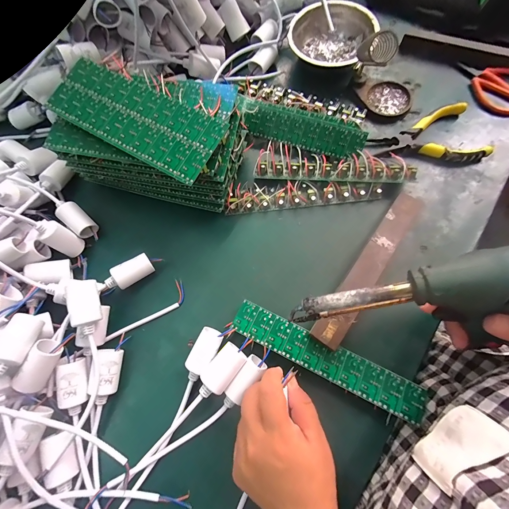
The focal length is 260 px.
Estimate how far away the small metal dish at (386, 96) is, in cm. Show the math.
Edge pixels: (355, 92), (411, 96)
True size across the view ≈ 8.1 cm
Apparent size = √((411 - 355)² + (96 - 92)²) = 56 px
Distance from the camera = focal length · true size / apparent size = 260 · 8.1 / 56 = 37.6 cm
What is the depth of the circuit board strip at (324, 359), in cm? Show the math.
Edge pixels: (235, 315), (424, 409)
True size across the view ≈ 22.1 cm
Apparent size = √((424 - 235)² + (409 - 315)²) = 211 px
Distance from the camera = focal length · true size / apparent size = 260 · 22.1 / 211 = 27.2 cm
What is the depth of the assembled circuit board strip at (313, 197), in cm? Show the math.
Edge pixels: (226, 199), (381, 184)
True size across the view ≈ 20.3 cm
Apparent size = √((381 - 226)² + (199 - 184)²) = 156 px
Distance from the camera = focal length · true size / apparent size = 260 · 20.3 / 156 = 33.8 cm
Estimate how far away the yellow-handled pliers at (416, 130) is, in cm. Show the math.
Edge pixels: (367, 147), (467, 103)
True size across the view ≈ 14.4 cm
Apparent size = √((467 - 367)² + (147 - 103)²) = 109 px
Distance from the camera = focal length · true size / apparent size = 260 · 14.4 / 109 = 34.3 cm
